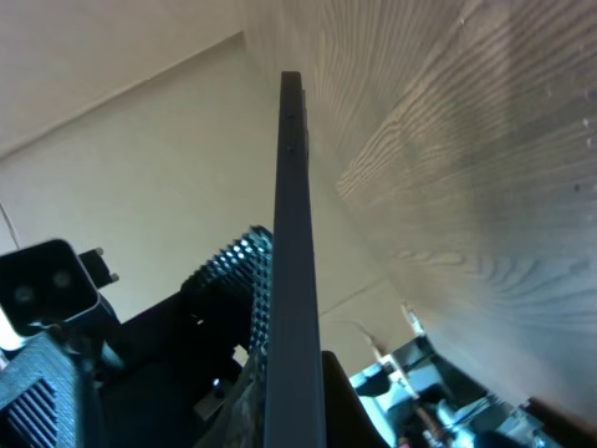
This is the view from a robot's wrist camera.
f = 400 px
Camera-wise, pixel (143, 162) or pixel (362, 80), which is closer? pixel (362, 80)
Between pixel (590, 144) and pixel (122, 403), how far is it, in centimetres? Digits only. 25.4
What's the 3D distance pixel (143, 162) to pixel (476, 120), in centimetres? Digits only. 79.7
